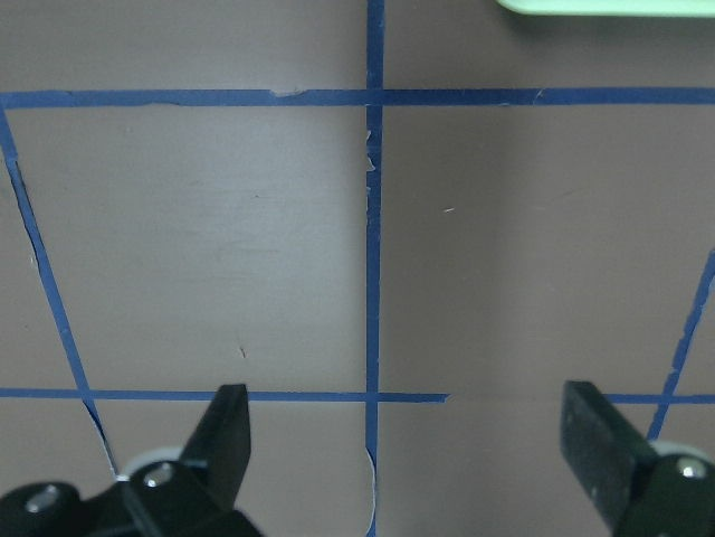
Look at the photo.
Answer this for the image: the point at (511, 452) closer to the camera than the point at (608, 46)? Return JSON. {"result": false}
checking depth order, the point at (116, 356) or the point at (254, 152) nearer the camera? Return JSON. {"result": "point at (254, 152)"}
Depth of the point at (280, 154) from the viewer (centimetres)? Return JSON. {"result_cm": 33.4}
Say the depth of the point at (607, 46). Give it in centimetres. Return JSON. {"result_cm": 30.2}
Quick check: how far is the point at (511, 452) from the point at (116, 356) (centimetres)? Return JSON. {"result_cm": 33.7}
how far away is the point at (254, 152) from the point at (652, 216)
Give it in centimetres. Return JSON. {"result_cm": 26.7}
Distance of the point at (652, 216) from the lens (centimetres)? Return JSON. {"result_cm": 35.0}
